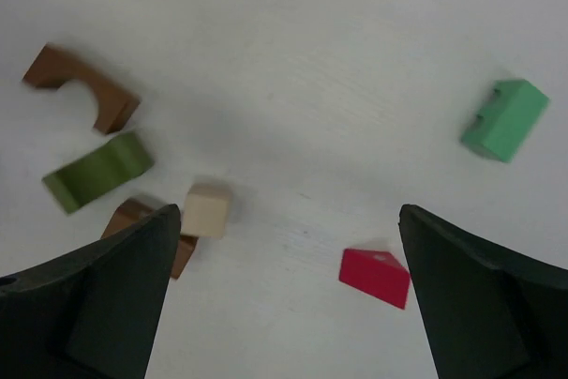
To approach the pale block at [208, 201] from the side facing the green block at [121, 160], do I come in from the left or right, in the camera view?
left
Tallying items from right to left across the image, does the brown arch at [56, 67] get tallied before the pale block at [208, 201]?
no
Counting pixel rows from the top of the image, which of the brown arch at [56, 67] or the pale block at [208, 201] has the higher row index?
the pale block
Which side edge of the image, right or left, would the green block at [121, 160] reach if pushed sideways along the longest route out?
right
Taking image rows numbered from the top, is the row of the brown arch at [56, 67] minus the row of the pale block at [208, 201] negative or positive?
negative
